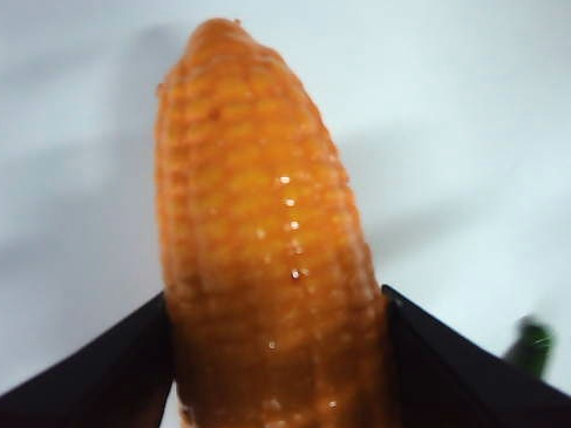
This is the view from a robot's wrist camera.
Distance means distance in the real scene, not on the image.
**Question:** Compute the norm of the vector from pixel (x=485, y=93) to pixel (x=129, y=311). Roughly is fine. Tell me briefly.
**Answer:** Pixel (x=485, y=93) and pixel (x=129, y=311) are 142mm apart.

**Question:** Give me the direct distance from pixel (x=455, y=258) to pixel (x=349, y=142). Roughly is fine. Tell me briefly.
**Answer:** A string stretched from pixel (x=455, y=258) to pixel (x=349, y=142) would measure 55mm.

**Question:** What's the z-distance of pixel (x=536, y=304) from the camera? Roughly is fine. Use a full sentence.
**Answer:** From the look of it, pixel (x=536, y=304) is 193mm from the camera.

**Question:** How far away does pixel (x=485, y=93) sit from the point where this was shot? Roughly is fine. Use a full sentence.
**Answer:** Seen from the camera, pixel (x=485, y=93) lies at a depth of 189mm.

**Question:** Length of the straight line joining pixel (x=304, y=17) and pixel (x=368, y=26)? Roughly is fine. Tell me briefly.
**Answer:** The real-world distance between pixel (x=304, y=17) and pixel (x=368, y=26) is approximately 23mm.

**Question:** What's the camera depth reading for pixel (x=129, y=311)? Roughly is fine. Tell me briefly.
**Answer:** The z-distance from the camera to pixel (x=129, y=311) is 168mm.

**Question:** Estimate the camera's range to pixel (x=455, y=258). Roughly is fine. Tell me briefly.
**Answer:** The camera is separated from pixel (x=455, y=258) by 187mm.

